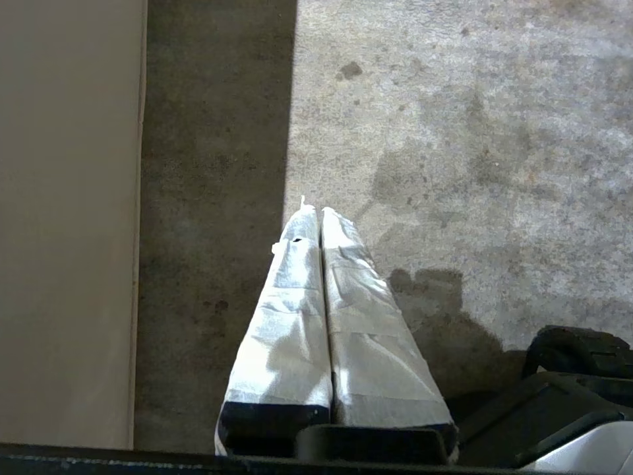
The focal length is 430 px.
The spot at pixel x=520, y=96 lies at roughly 537mm from the camera.
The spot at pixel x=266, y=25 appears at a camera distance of 511mm.
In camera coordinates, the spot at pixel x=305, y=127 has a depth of 527mm.
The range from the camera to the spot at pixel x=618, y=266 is 566mm.
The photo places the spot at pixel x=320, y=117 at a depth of 527mm.
